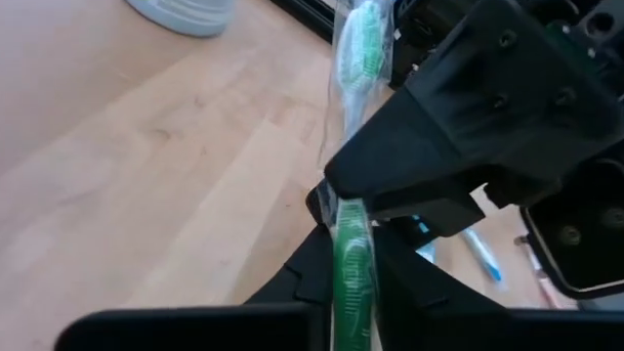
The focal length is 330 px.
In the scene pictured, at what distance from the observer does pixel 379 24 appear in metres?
0.123

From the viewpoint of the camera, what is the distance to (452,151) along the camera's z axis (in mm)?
94

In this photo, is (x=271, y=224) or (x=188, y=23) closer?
(x=271, y=224)

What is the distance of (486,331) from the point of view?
0.127 ft

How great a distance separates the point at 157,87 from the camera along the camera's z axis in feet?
0.900

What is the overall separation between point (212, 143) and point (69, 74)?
0.109 metres

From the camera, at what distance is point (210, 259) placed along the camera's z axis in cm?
21.1

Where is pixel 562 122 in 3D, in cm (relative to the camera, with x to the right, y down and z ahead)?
(7.1, -1.5, 9.2)

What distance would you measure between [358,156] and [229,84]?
0.855 feet

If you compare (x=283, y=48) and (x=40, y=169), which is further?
(x=283, y=48)

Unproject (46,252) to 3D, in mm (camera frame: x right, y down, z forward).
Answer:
(-136, 39, 170)

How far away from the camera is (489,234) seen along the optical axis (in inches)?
15.66

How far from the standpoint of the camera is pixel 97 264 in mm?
178

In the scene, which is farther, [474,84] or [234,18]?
[234,18]

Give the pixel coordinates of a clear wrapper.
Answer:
[358, 54]

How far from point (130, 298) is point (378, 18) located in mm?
181

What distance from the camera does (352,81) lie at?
11.5cm

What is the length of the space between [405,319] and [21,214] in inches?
8.00
